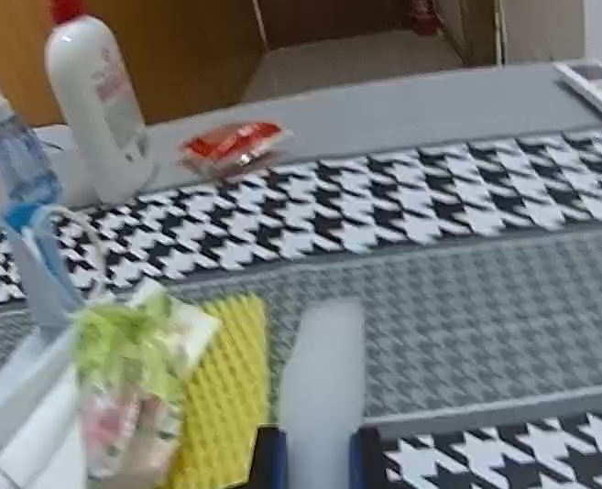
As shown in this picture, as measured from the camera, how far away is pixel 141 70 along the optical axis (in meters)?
1.78

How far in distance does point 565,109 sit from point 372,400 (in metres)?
0.32

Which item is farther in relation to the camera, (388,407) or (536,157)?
(536,157)

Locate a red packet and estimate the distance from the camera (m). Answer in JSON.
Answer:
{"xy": [235, 144], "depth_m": 0.415}

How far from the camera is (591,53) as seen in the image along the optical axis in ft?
3.82

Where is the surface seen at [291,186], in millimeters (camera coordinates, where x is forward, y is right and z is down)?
(384, -6, -40)

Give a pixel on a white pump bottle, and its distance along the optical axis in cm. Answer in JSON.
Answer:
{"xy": [96, 107], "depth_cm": 38.6}

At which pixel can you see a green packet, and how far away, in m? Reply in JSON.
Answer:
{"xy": [124, 400], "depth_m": 0.186}

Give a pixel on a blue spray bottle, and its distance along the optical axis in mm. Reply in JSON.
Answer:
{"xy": [18, 153], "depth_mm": 446}

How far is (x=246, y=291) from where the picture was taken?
29.5 cm

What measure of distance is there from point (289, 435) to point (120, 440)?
83 millimetres

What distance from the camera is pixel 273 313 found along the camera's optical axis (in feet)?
0.90

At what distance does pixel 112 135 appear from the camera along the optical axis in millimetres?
402

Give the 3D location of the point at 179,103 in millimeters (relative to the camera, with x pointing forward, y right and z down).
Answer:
(2087, -468, -546)

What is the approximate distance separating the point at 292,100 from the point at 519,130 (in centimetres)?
22.7

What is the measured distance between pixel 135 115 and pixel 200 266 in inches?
6.80

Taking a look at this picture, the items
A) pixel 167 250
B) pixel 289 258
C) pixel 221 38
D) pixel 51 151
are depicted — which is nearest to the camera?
pixel 289 258

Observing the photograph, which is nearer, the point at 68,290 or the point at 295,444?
the point at 295,444

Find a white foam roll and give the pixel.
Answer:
(322, 373)

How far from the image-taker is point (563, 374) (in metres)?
0.20

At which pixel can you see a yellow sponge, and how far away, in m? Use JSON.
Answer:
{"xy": [238, 400], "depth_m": 0.217}

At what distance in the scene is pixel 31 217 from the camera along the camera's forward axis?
0.773 feet

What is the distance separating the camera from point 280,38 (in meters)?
3.79
